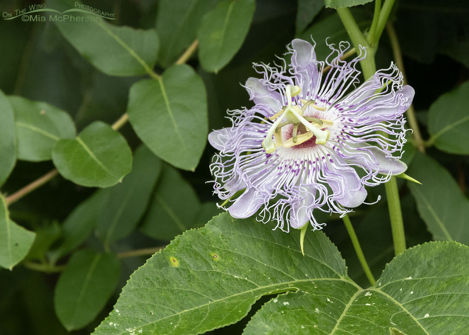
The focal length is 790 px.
**What is the depth value of the purple corona ring, in centimetres? Digits only.**
24.5

**Which sits in front relative to the camera, the green leaf at [171, 115] or the flower center?**
flower center

**What's the distance from my viewpoint to the spot at [273, 180], in centimetres? Digits only.**
24.3

**Depth to the spot at [436, 286], please. Report lengths in centimetres. Digits only.**
22.7

**Is the spot at [142, 40] more than 66 cm from where the picture was taken?**
nope

**What's the depth to the spot at [43, 213], in centimetres? Digits only.**
37.0

